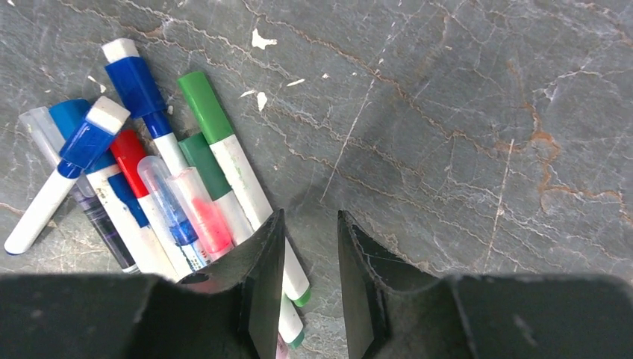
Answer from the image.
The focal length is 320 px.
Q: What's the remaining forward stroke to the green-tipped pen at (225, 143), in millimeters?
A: 21
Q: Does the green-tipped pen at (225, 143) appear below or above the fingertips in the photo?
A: above
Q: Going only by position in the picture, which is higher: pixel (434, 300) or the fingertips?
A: the fingertips
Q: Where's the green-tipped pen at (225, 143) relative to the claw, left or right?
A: left
